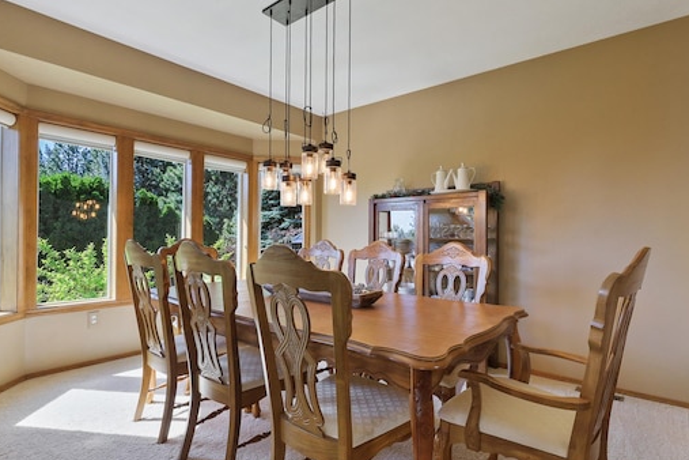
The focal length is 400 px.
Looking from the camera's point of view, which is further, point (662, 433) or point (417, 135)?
point (417, 135)

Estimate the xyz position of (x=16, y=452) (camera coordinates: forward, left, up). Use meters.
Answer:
(2.03, 1.71, -1.16)

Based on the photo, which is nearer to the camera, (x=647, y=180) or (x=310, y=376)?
(x=310, y=376)

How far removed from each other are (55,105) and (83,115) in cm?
21

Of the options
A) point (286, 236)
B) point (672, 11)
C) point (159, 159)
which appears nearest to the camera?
point (672, 11)

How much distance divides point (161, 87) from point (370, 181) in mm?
2228

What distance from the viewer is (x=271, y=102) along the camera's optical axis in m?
4.29

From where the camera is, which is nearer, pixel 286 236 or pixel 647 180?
pixel 647 180

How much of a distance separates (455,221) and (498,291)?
71cm

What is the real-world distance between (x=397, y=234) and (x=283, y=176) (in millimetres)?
1682

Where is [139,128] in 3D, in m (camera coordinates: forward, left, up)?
(3.82, 1.94, 0.95)

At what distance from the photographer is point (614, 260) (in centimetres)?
298

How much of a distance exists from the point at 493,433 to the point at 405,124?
3.38 meters

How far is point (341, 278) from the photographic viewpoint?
1237mm

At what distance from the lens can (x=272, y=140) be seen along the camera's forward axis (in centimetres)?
473

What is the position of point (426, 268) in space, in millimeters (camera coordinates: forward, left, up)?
(3504, -718, -346)

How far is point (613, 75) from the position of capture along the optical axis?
3031 mm

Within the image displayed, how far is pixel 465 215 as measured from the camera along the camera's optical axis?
11.5 ft

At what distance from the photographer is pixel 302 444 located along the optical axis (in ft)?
4.77

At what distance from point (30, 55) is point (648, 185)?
434 cm

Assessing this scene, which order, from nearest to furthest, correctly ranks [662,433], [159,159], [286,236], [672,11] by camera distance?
[662,433]
[672,11]
[159,159]
[286,236]

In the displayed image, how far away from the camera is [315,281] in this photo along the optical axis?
128cm

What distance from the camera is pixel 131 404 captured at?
103 inches
